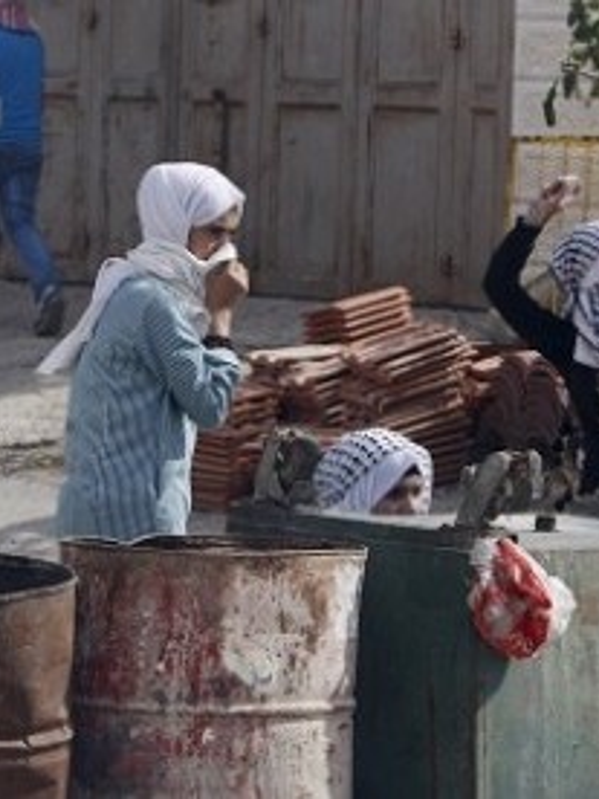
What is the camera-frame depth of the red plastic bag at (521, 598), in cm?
721.5
